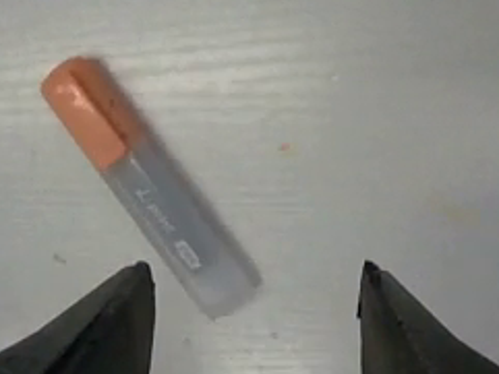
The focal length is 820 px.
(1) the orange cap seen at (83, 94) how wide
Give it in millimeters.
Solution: about 25mm
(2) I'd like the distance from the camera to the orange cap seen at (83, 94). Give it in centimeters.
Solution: about 31.6cm
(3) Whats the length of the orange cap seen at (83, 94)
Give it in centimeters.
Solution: about 4.3cm
